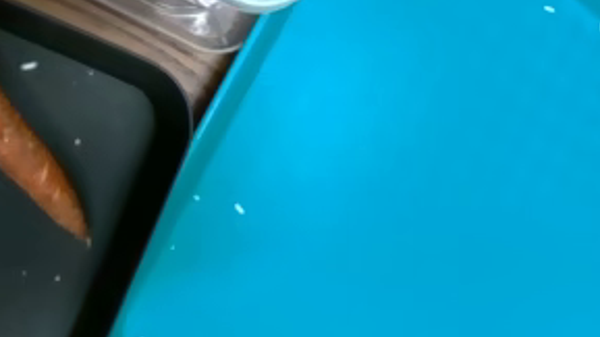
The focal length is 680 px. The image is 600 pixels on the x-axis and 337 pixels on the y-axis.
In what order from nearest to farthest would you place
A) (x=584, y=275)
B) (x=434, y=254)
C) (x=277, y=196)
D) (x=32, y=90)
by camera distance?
(x=32, y=90) < (x=277, y=196) < (x=434, y=254) < (x=584, y=275)

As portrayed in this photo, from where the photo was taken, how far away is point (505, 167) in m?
0.35

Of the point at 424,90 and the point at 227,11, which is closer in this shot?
the point at 227,11

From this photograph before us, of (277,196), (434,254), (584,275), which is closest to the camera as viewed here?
(277,196)

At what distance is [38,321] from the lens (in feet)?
0.95

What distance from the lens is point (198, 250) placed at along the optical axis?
0.31m

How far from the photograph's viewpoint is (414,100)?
0.33 metres

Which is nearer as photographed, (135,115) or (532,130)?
(135,115)

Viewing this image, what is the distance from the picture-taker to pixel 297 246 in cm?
32.0

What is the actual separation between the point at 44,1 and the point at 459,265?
23.1 cm

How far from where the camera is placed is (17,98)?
0.907 feet

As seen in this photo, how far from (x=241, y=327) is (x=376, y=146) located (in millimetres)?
107

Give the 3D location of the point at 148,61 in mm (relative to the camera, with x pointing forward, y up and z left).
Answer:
(284, 44, 62)

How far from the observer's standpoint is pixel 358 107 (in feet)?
1.05

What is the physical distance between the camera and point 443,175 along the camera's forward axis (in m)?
0.34

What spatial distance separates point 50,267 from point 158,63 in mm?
97

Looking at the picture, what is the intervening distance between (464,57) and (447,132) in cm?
3.8

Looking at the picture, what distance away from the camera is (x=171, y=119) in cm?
29.1

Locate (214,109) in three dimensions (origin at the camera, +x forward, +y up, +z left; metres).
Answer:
(0.289, 0.025, 0.036)

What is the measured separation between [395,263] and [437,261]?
0.92 inches

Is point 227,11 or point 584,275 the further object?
point 584,275

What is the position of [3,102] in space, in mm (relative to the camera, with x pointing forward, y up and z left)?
(260, 25, 112)
